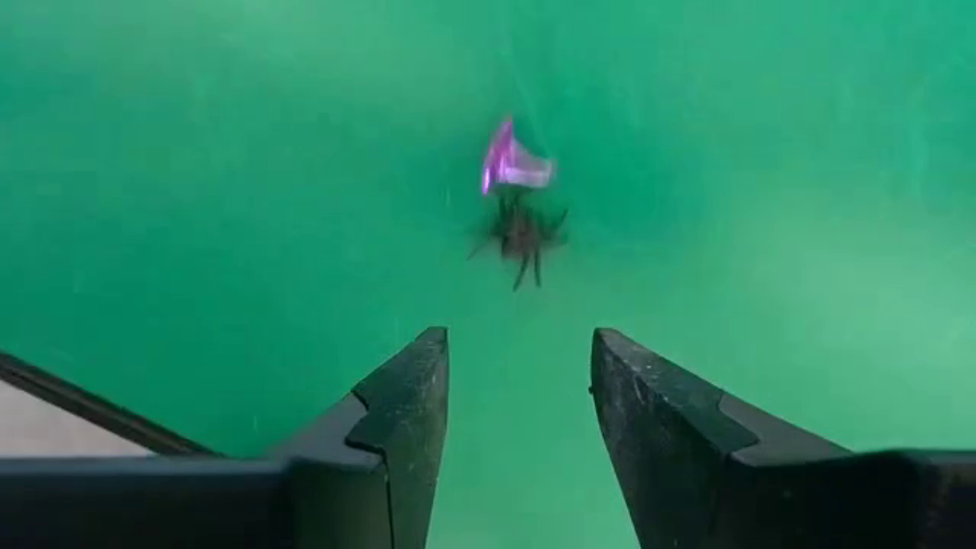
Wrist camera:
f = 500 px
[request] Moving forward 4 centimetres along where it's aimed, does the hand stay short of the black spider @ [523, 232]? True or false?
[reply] True
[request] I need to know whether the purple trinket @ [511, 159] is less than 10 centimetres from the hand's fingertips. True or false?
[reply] True
